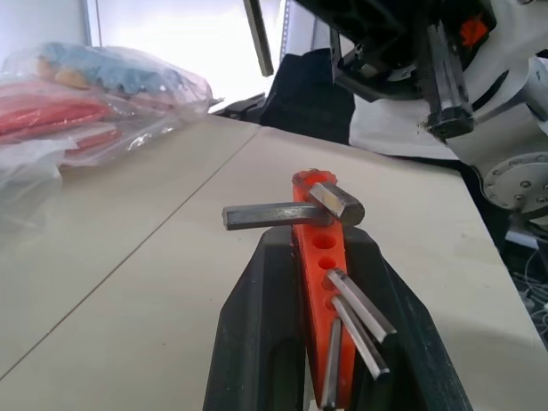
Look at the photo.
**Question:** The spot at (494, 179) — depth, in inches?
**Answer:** 8.4 in

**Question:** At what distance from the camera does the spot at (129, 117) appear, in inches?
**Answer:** 19.3 in

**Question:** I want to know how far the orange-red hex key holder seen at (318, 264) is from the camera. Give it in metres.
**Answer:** 0.070 m

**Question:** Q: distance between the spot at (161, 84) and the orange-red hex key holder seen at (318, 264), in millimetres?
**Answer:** 593 mm

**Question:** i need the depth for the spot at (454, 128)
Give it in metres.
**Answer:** 0.097 m

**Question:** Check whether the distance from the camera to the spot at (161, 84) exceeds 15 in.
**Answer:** yes

